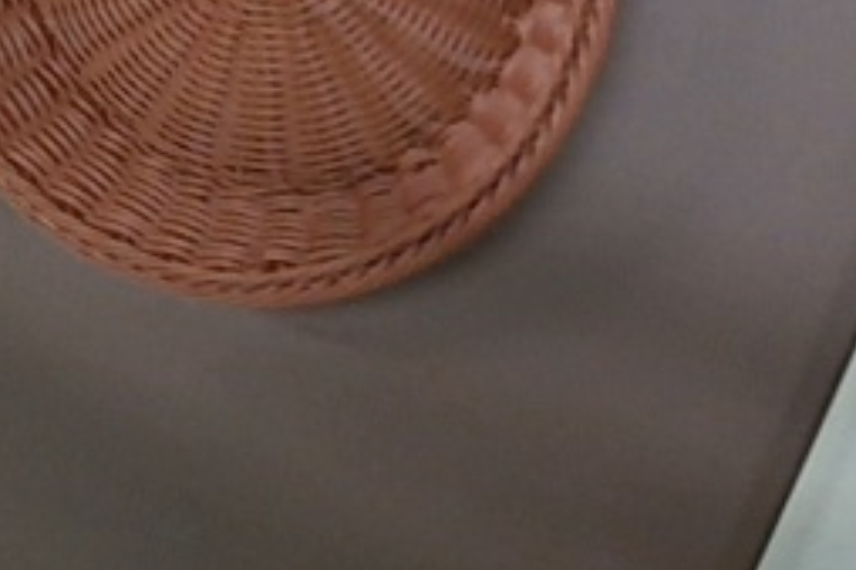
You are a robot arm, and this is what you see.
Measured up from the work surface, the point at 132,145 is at 1.6 centimetres.
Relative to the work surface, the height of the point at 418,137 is 1.6 centimetres.
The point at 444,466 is 0.0 centimetres above the work surface.
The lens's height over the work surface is 54.2 centimetres.
